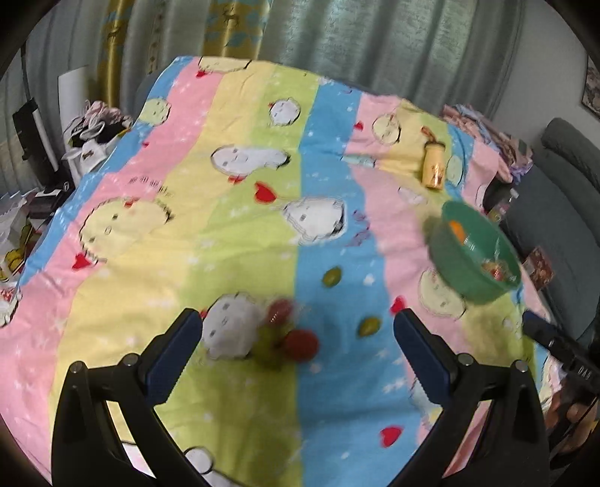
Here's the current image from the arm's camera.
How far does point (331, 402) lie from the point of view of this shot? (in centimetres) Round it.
It's roughly 17 centimetres from the lens.
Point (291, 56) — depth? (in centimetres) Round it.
Estimated at 70 centimetres.
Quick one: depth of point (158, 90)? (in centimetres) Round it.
Depth: 40 centimetres.
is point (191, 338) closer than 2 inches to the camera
No.
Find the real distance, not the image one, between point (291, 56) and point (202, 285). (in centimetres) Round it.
It's about 94 centimetres.
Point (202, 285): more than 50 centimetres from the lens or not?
No.
